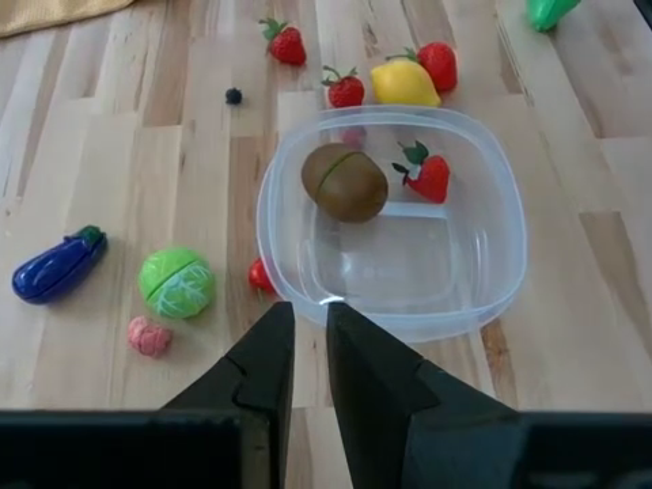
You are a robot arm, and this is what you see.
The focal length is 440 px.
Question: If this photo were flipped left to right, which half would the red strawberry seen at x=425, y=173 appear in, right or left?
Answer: Left.

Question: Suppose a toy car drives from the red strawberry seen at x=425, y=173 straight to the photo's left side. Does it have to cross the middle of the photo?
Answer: Yes.

